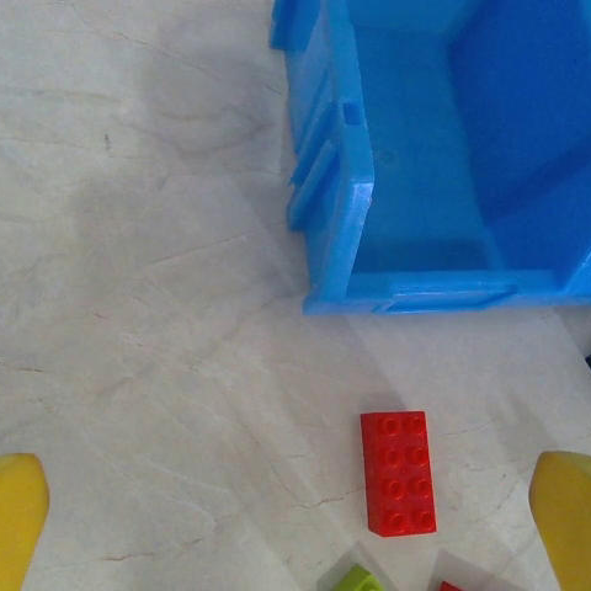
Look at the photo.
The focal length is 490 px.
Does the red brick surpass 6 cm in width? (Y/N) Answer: N.
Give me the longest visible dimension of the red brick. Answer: Approximately 6.3 cm.
